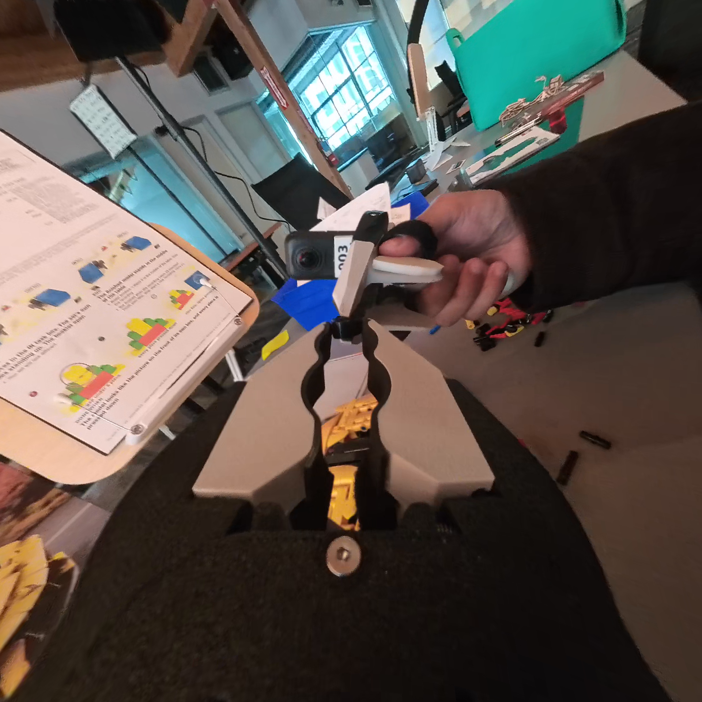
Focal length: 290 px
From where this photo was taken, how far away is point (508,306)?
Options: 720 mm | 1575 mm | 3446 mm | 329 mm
329 mm
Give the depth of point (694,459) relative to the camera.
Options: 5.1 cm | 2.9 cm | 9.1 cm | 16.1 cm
16.1 cm
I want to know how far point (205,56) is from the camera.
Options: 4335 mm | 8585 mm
4335 mm
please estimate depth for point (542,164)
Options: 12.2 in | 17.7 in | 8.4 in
8.4 in
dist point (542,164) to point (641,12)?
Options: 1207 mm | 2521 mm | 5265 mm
5265 mm
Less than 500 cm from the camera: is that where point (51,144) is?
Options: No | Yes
Yes
